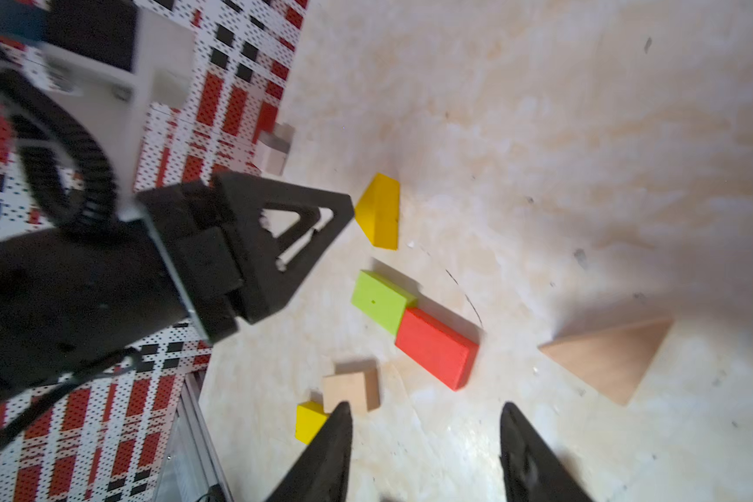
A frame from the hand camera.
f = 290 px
Operator: To grab the yellow block seen at (375, 212), do I steer left or right?
Robot: left
Operator: how far left or right do the fingers have to go to be in line with the red block seen at (427, 340)
Report lengths in centimetres. Just the number. Use signs: + is left.
Robot: -0.5
Operator: Forward distance along the approach axis, fingertips to the yellow block seen at (375, 212)? Report lengths in centimetres. Just the number.
Robot: 16.1
Operator: in the cam frame, jaws up or down toward the yellow block seen at (375, 212)
Robot: up
Operator: Gripper needs to go left or right to reach the tan triangular block seen at (607, 356)?
Robot: right
Operator: I need the approach-axis distance from the fingertips to the tan triangular block seen at (607, 356). Report lengths in centimetres. Just the number.
Robot: 3.4
